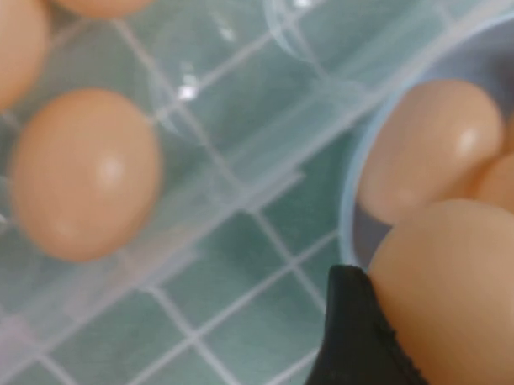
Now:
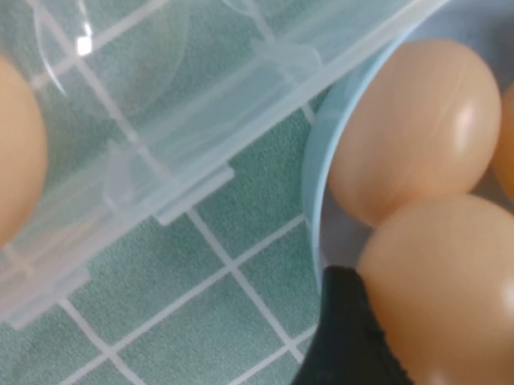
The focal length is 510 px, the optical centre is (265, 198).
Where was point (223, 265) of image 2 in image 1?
[285, 263]
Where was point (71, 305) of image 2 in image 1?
[162, 294]
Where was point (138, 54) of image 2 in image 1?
[223, 95]
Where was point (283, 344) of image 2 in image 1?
hidden
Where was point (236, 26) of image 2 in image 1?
[298, 73]
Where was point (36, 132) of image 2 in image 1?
[157, 153]
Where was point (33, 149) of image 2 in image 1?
[156, 165]
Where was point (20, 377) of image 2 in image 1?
[123, 355]
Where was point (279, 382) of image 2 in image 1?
hidden
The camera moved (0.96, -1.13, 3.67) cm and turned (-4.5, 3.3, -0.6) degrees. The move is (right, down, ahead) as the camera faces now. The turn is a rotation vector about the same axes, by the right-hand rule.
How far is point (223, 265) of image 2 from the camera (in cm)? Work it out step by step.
In image 1: (285, 263)
Lens distortion: small
With the camera's turn undone = (285, 263) rotated by (4.5, -3.3, 0.6) degrees = (255, 223)
Parallax in y = 223 - 265 = -42 px
Pixels from centre = 223 - 198 = 25 px
Depth = (focal length * move down - pixels from centre * move ahead) / parallax = (510 * (-1.13) - 25 * 3.67) / (-42) = (-576.3 - 91.75) / (-42) = -668.05 / (-42) = 15.9 cm
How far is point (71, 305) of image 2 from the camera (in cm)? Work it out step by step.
In image 1: (162, 294)
Lens distortion: small
With the camera's turn undone = (162, 294) rotated by (4.5, -3.3, 0.6) degrees = (132, 253)
Parallax in x = 132 - 71 = 61 px
Pixels from centre = 132 - 265 = -133 px
Depth = (focal length * move right - pixels from centre * move ahead) / parallax = (510 * 0.96 - (-133) * 3.67) / 61 = (489.6 - (-488.11)) / 61 = 977.71 / 61 = 16.0 cm
